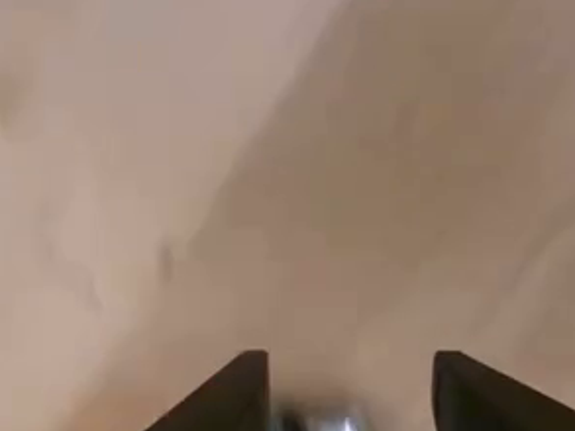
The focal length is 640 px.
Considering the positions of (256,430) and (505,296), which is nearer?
(256,430)

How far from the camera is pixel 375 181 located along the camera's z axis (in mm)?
134

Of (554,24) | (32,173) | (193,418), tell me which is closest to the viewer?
(193,418)

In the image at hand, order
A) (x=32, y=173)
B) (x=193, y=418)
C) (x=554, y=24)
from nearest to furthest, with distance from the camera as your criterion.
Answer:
(x=193, y=418) < (x=554, y=24) < (x=32, y=173)

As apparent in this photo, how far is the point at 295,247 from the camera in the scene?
140mm

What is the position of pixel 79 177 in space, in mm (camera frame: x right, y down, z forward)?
(-46, -8, 142)

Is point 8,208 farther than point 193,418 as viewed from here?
Yes

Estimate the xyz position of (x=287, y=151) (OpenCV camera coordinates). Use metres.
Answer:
(0.000, -0.013, 0.135)

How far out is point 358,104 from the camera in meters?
0.131

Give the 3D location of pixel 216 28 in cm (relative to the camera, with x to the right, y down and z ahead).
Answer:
(-1.4, -3.7, 13.0)

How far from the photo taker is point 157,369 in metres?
0.152

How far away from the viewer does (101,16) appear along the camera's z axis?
13.3 centimetres

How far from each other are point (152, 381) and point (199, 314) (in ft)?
0.073

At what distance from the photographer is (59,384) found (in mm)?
156

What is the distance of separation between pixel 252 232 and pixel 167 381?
0.044 metres

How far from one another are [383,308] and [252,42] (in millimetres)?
63

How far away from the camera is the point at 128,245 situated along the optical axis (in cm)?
14.5

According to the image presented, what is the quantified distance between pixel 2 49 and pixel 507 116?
10.5 cm

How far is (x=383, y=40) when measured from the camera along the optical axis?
12.7cm

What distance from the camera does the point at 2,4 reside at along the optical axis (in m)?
0.135

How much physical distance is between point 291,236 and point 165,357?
44mm

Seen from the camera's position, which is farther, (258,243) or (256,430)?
(258,243)
